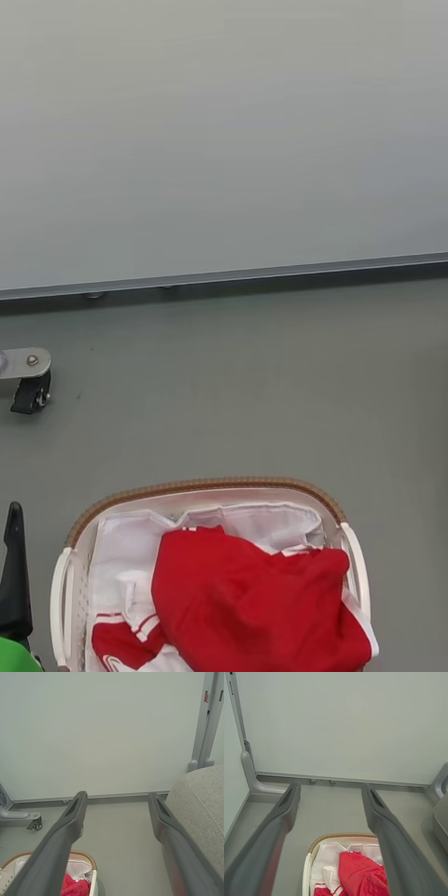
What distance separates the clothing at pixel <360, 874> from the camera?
The range from the camera to the clothing at pixel <360, 874> is 15.1 inches.
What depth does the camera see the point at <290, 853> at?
Seen from the camera, the point at <290, 853> lies at a depth of 20.5 inches.
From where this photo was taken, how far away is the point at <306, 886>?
The depth of the point at <306, 886> is 12.3 inches.
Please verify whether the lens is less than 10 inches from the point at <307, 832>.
No.
